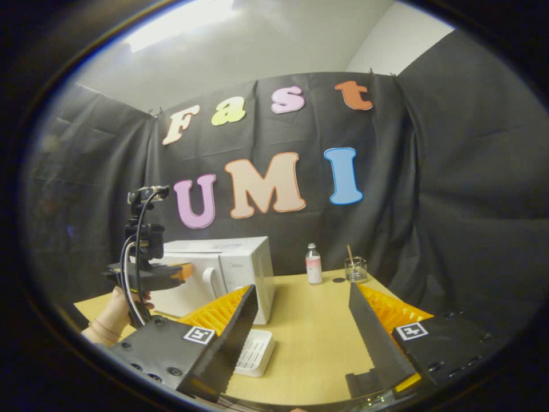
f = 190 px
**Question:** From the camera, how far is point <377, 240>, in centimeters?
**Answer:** It's about 78.6 cm away.

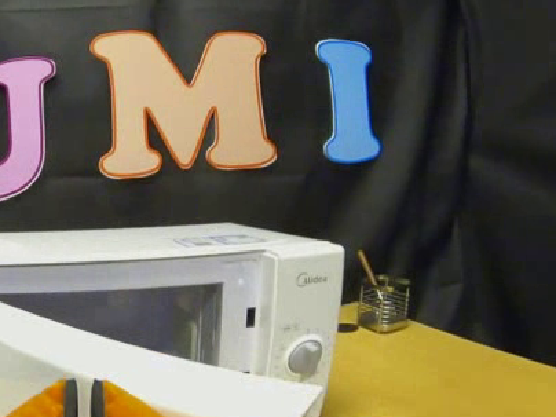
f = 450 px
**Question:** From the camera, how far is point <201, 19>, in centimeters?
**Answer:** It's about 79.3 cm away.

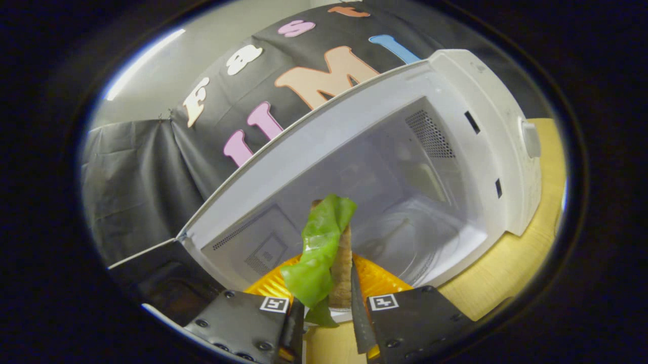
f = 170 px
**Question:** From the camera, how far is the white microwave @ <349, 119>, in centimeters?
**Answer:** It's about 9.0 cm away.

